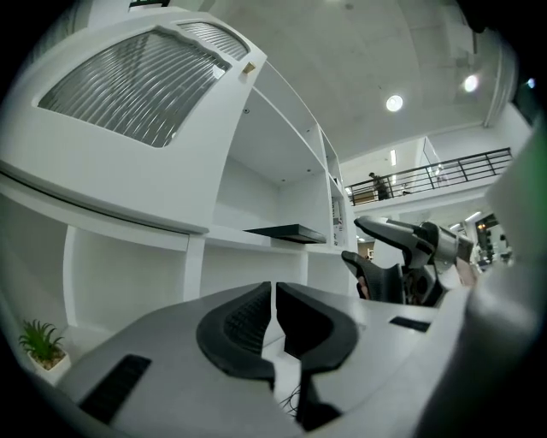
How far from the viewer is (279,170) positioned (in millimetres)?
513

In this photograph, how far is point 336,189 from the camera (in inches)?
24.04

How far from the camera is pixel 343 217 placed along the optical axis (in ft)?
2.13

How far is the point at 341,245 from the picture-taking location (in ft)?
2.01

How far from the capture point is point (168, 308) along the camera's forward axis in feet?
0.18

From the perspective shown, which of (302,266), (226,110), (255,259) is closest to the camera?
(226,110)

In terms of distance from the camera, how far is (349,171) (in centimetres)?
489.7

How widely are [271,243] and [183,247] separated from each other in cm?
12.0

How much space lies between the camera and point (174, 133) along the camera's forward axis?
0.09 metres

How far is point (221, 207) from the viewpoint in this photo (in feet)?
1.30

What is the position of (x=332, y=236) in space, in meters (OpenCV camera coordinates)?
(0.209, 0.060, 0.428)

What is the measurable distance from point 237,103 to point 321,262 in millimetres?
769

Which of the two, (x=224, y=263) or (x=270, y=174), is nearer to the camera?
(x=224, y=263)

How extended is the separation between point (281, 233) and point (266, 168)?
393mm

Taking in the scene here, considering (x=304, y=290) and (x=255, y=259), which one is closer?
(x=304, y=290)

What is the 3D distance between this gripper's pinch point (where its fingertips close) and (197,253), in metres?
0.08

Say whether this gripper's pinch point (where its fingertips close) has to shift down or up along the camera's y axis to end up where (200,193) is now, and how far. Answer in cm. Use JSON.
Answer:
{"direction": "up", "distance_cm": 7.7}

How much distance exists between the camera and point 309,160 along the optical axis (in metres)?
0.44

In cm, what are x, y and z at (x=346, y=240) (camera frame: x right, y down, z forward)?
(37.9, 11.1, 61.4)

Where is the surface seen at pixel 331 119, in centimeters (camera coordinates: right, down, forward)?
(201.5, -351.3, 362.6)

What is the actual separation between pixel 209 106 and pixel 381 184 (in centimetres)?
534.5

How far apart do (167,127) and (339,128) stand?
5.63 meters

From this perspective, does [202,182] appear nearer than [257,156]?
Yes

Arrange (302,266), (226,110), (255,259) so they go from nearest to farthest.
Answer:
(226,110), (255,259), (302,266)

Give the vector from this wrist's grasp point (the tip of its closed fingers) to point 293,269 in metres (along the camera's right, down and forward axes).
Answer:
(0.102, 0.225, 0.570)

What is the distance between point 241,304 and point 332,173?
0.88m

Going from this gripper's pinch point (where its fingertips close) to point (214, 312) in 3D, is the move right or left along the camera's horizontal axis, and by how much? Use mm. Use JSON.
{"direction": "left", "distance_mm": 41}
